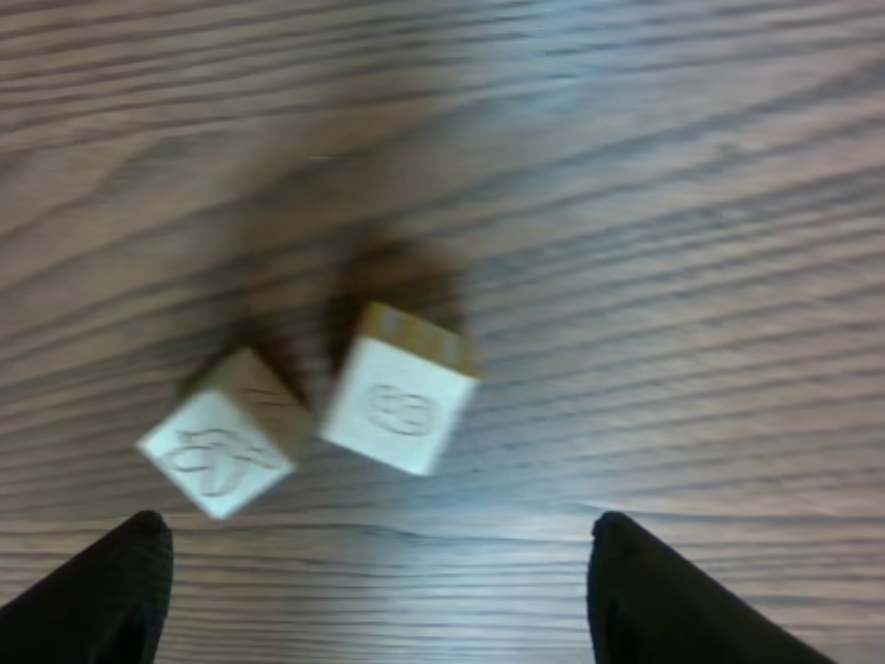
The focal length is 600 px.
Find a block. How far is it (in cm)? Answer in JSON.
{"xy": [227, 443], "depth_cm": 15.4}
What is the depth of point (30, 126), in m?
0.162
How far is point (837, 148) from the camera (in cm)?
14.5
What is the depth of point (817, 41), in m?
0.138
